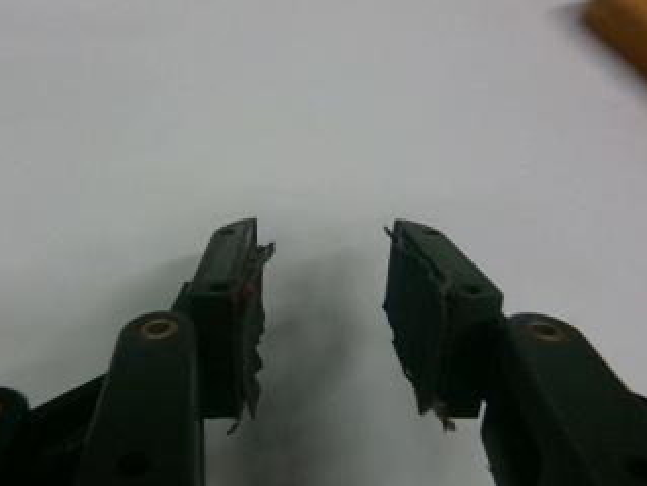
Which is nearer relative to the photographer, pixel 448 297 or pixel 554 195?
pixel 448 297

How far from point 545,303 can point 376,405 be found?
7.4cm

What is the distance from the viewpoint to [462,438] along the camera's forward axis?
0.424ft

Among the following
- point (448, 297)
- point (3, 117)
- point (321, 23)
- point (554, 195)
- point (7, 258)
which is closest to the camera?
point (448, 297)

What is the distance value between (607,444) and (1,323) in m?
0.14

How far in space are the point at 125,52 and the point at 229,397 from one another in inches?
6.37

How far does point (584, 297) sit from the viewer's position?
158 millimetres

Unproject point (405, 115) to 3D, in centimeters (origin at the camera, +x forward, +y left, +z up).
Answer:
(18.8, -3.4, 5.3)

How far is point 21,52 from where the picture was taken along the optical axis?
171 millimetres

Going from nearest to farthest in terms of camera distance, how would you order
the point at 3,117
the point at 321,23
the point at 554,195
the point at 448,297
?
the point at 448,297 → the point at 3,117 → the point at 554,195 → the point at 321,23

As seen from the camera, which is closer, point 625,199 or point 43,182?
point 43,182

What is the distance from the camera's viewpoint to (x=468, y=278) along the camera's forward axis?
0.08 m

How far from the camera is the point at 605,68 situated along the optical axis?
228 mm

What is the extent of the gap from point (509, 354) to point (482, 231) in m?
0.10

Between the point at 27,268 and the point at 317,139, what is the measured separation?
0.11 m

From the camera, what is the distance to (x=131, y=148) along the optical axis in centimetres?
15.7

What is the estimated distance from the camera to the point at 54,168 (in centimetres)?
14.7

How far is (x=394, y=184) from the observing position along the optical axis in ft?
0.56

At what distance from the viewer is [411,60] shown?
20.7cm

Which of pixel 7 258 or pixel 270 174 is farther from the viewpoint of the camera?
pixel 270 174

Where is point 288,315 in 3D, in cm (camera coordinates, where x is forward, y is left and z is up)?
(13.8, 1.1, -2.3)

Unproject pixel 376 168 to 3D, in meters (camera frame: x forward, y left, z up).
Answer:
(0.172, -0.020, 0.028)

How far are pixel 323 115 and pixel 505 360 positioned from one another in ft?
0.44
